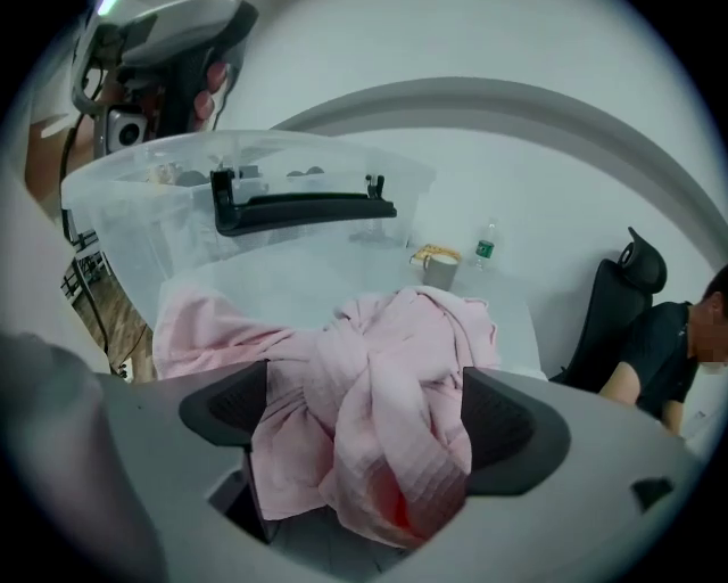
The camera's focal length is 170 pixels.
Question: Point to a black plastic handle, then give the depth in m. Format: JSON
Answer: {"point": [302, 210], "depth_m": 0.113}

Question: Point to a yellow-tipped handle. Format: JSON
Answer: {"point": null}

